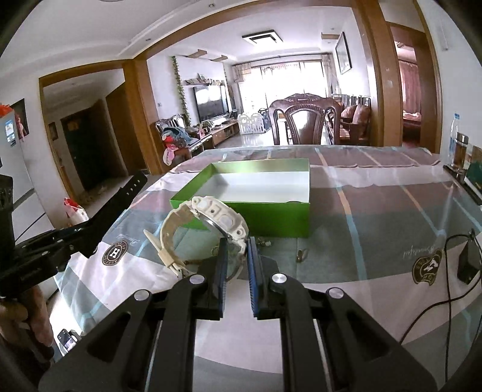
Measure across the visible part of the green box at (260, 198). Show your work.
Real size ~ 31.1 cm
Opposite edges: (172, 198), (309, 198)
Size in the image = 309 - 172 = 137 px
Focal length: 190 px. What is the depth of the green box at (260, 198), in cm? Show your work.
Depth = focal length * real size / size in the image = 190 * 31.1 / 137 = 43.1 cm
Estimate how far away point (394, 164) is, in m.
0.47
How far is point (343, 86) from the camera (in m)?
3.54
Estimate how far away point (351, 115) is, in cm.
248.7
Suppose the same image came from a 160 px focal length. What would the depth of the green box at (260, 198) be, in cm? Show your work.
Depth = focal length * real size / size in the image = 160 * 31.1 / 137 = 36.3 cm
